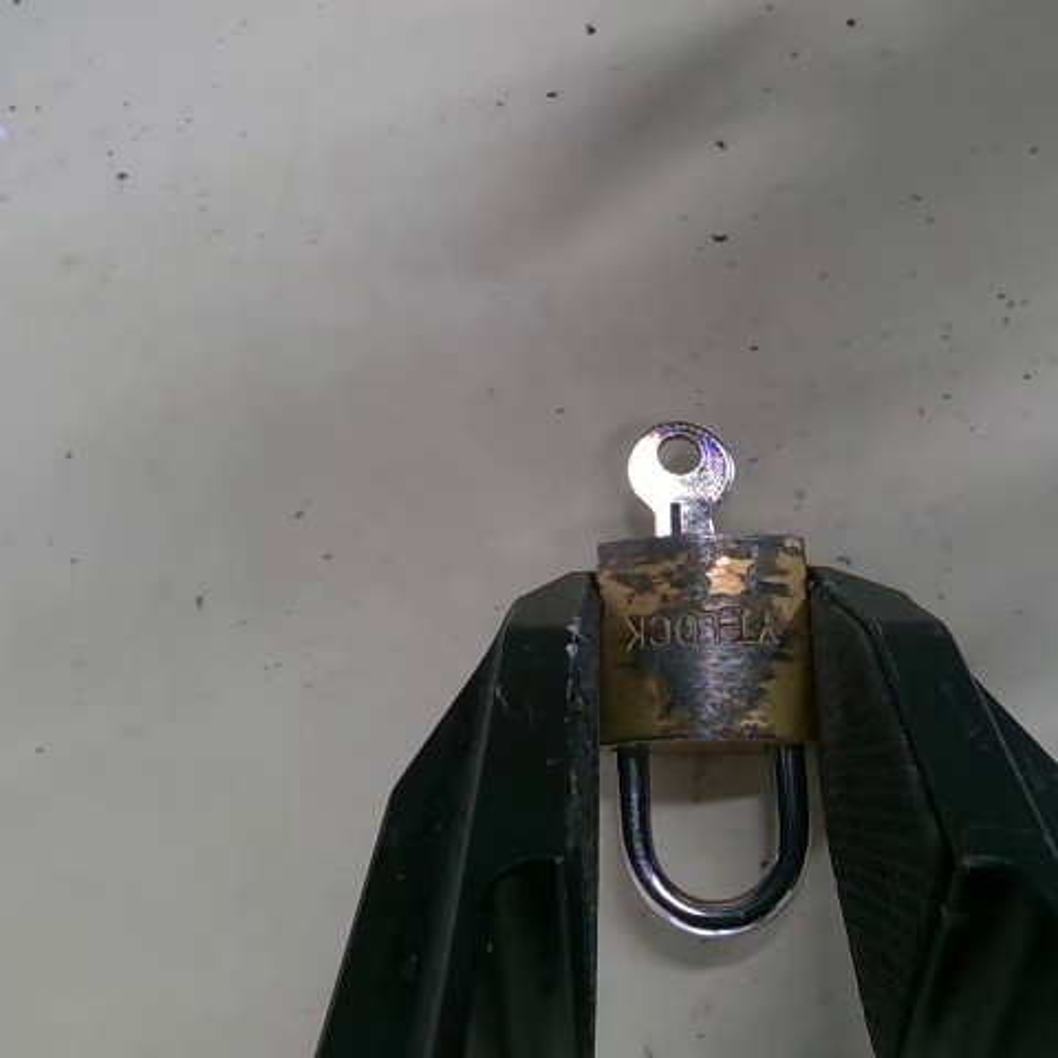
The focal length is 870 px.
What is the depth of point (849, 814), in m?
0.078
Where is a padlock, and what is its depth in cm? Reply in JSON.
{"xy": [708, 666], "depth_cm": 9.0}
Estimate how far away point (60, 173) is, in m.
0.131
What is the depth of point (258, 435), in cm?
11.6
